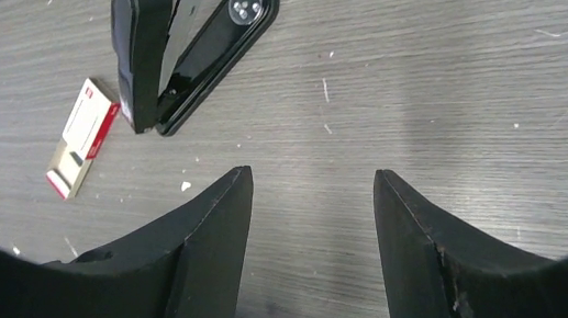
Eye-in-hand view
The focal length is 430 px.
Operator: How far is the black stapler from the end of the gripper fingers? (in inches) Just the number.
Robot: 7.7
